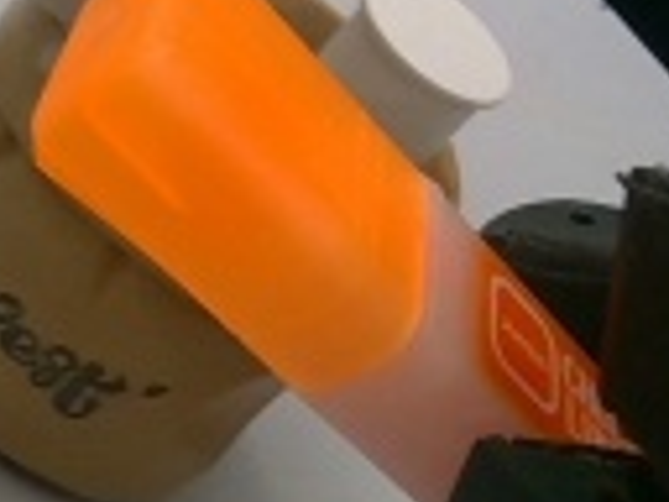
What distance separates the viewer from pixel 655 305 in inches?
3.81

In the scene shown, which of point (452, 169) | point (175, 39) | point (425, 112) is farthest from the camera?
point (452, 169)

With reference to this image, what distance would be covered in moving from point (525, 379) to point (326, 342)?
23mm

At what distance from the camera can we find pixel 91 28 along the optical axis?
3.70 inches

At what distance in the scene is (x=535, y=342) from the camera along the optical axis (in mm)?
118

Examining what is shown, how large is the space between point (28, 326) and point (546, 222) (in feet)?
0.267

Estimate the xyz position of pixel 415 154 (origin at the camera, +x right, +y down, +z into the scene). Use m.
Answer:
(0.012, -0.015, 0.179)

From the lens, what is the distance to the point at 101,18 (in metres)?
0.095

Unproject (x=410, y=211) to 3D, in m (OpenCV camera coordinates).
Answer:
(0.007, -0.004, 0.109)

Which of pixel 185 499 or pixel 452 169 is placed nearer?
pixel 452 169

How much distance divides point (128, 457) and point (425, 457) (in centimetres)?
9.1

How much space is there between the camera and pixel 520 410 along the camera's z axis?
0.112 meters

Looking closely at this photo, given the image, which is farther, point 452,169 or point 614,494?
point 452,169

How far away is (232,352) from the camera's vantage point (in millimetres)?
174

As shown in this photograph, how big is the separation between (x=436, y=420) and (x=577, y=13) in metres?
0.440

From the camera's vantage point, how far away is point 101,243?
162 millimetres

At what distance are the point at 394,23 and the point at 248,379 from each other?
0.193 feet

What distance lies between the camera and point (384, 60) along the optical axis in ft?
0.544

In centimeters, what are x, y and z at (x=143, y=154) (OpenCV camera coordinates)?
(-1.5, -0.8, 9.0)

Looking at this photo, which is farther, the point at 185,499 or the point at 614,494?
the point at 185,499

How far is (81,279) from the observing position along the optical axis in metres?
0.166

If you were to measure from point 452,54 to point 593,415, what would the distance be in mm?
71

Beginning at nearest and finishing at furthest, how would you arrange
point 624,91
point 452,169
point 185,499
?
point 452,169 → point 185,499 → point 624,91
